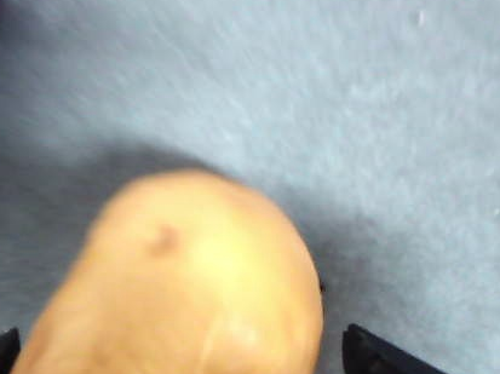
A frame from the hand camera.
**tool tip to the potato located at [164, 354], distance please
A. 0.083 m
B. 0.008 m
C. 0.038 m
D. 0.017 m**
C

